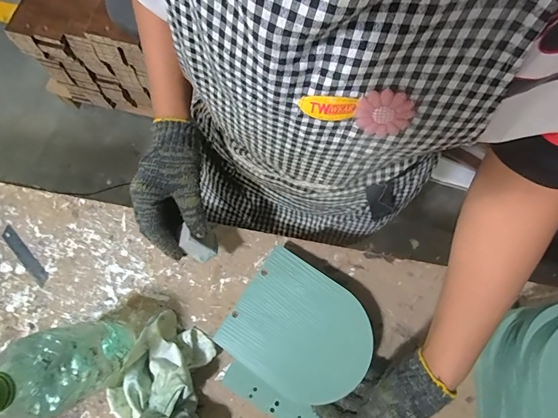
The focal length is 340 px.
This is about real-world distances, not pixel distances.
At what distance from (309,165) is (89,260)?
13.81 inches

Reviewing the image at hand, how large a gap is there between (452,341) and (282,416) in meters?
0.231

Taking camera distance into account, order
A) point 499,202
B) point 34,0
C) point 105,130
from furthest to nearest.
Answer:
1. point 105,130
2. point 34,0
3. point 499,202

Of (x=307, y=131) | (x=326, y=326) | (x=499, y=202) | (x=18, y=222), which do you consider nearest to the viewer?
(x=307, y=131)

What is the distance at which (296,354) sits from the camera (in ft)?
1.410

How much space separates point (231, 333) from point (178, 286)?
102 mm

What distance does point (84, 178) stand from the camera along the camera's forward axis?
149.6 cm

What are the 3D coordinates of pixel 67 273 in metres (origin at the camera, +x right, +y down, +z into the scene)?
(-0.294, 0.091, 0.481)

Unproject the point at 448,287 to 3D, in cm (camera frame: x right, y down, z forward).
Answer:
(17.8, 8.3, 36.2)

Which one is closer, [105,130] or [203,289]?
[203,289]

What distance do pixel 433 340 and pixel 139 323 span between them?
0.366 meters

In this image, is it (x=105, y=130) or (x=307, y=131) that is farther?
(x=105, y=130)

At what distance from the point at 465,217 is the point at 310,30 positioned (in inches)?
10.60

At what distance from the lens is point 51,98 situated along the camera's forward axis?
1605mm

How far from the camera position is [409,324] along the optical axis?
18.71 inches

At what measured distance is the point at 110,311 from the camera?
0.472 m

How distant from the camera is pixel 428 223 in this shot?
141.5cm

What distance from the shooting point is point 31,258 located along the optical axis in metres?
0.487

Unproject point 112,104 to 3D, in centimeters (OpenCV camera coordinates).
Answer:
(-66.4, -41.6, 137.4)

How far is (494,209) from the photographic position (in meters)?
0.338

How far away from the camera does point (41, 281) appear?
478 millimetres

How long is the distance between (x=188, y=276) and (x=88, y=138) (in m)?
1.375

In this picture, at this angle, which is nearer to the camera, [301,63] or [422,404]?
[301,63]
